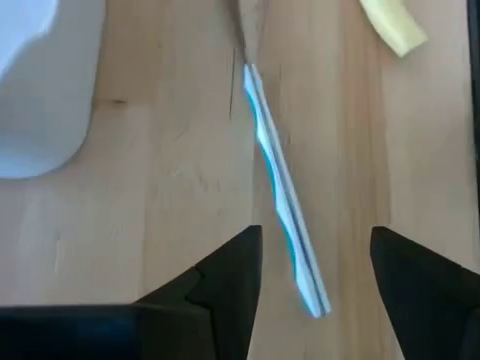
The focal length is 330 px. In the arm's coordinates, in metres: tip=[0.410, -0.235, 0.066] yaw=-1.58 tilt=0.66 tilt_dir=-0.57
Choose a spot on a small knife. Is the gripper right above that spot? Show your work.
Small knife: pixel (278, 190)
Going straight down, the gripper lands at: (274, 241)
Error right in the image ≈ 0.001 m
Error up in the image ≈ 0.023 m
Image right, in the arm's axes = (cos(yaw), sin(yaw)) = (cos(-1.58), sin(-1.58)) = (-0.009, -1.000)
Image up, in the arm's axes = (-sin(yaw), cos(yaw)) = (1.000, -0.009)
Move = error right · image right + error up · image up = 0.001 · (-0.009, -1.000) + 0.023 · (1.000, -0.009) = (0.023, -0.001) m
New position = tip + move = (0.410, -0.235) + (0.023, -0.001) = (0.433, -0.236) m
Length of the move = √(0.023² + (-0.001)²) = 0.023 m
Lined up (within 0.02 m)? 0.023 ≥ 0.02, so no
